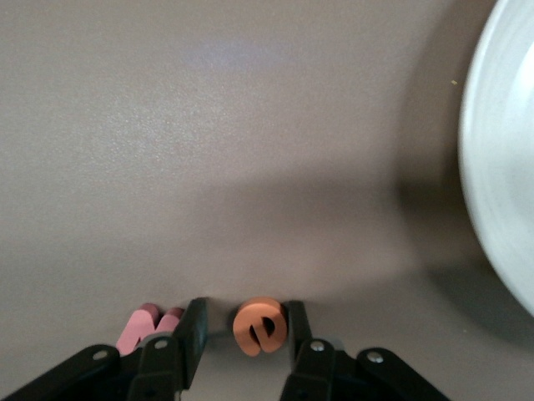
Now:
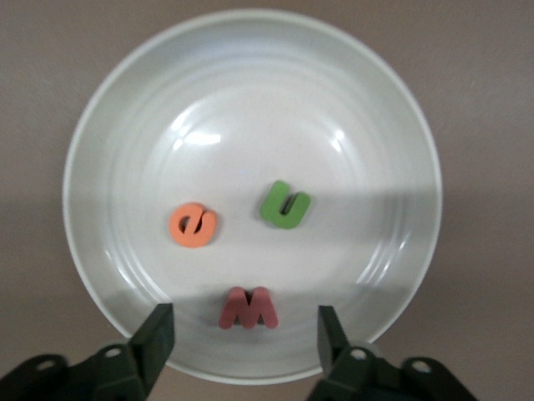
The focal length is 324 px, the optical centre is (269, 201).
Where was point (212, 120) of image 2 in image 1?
out of view
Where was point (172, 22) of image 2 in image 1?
out of view
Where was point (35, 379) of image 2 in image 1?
on the gripper
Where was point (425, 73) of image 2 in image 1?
out of view
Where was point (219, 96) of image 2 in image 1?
out of view
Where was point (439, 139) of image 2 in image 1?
out of view
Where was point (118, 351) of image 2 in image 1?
on the gripper
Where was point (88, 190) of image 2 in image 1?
[474, 146]
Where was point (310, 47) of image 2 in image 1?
out of view
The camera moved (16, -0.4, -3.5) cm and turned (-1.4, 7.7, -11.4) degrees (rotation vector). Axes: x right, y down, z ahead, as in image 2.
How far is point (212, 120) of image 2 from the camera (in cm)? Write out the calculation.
Match in image 1: out of view, so can't triangulate
Depth ≈ 18.1 cm
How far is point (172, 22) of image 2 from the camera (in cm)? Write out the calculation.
Match in image 1: out of view, so can't triangulate
Depth ≈ 17.7 cm
